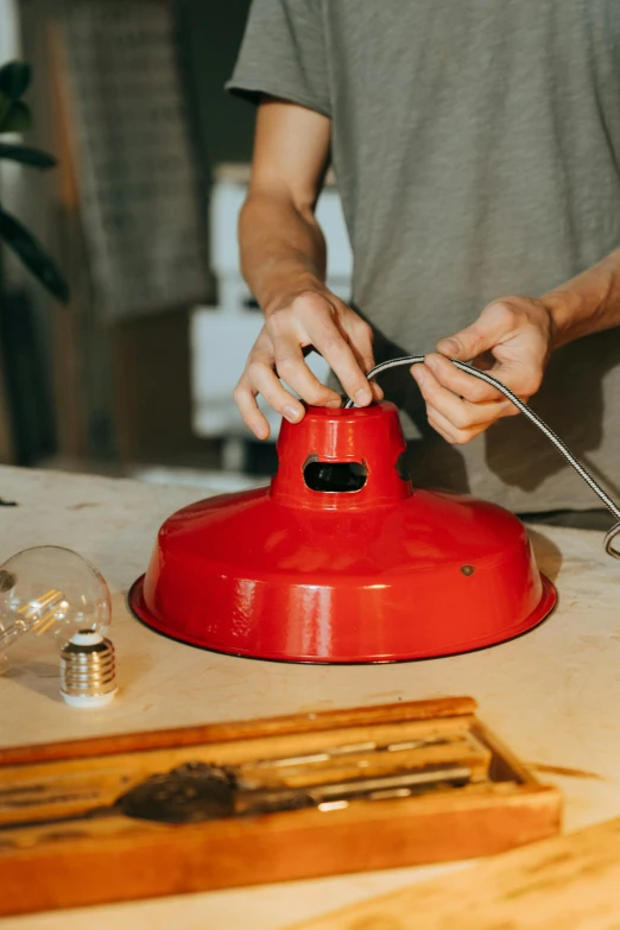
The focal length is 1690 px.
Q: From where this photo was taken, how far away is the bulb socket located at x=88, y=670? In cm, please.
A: roughly 88.2 centimetres
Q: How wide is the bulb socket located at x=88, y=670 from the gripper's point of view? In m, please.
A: roughly 0.029 metres
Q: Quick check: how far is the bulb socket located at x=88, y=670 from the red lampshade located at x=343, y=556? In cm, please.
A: roughly 16.2 centimetres
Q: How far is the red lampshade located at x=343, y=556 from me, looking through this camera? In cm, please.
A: roughly 95.4 centimetres
